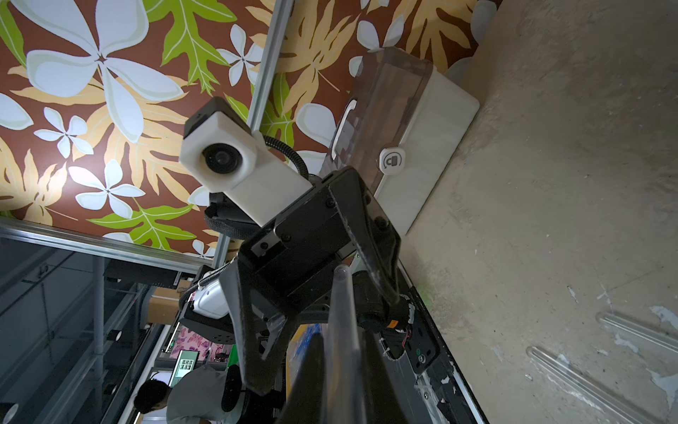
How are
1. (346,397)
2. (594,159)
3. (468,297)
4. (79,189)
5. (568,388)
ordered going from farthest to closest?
(79,189), (468,297), (594,159), (568,388), (346,397)

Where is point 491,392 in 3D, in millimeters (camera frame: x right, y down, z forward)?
(208, 228, 322)

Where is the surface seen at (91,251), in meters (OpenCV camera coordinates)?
(-0.625, 0.094, 0.602)

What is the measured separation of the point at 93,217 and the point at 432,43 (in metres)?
0.912

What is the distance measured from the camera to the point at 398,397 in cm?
46.2

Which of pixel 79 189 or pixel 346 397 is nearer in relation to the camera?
pixel 346 397

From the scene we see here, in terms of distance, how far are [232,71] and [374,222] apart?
50.7 cm

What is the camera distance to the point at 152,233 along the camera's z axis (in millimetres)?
634

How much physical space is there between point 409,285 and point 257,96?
50.1 cm

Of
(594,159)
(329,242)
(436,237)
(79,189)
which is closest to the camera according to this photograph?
(329,242)

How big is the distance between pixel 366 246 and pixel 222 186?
0.098 meters

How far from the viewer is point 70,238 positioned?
1.918 feet

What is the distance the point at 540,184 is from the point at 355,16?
1.512ft

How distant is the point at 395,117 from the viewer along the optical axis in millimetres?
434

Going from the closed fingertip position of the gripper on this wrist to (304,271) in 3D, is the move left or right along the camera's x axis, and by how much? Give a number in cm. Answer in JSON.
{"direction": "left", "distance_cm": 2.7}

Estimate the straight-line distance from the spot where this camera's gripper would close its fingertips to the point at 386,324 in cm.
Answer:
40.3

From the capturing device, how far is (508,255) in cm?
34.5

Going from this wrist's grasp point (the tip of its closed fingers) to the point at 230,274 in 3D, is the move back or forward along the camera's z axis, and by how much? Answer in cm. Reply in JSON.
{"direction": "forward", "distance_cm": 6.6}

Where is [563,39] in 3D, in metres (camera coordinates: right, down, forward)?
(0.334, -0.236, 0.350)

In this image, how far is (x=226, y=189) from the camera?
15.5 cm

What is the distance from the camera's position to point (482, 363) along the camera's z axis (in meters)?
0.341

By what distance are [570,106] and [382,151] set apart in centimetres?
26.4

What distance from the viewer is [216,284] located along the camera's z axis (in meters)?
0.359

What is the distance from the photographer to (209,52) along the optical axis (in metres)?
0.482

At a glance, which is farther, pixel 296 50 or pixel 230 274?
pixel 296 50

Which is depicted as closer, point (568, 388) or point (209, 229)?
point (568, 388)

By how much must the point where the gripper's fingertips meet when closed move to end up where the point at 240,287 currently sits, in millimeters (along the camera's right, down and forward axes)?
(-62, -6, 54)
